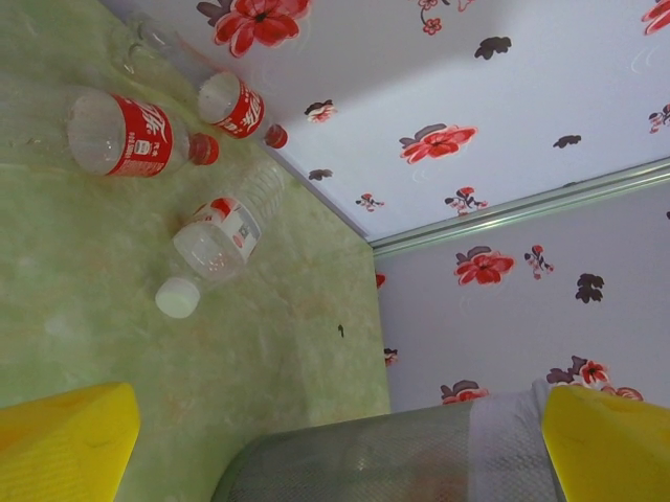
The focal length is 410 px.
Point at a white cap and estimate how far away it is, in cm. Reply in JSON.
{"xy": [178, 297], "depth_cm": 32.8}
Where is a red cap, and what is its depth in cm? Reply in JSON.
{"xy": [203, 152], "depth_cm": 40.4}
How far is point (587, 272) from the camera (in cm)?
76.0
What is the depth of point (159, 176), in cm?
39.7
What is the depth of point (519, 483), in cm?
22.8
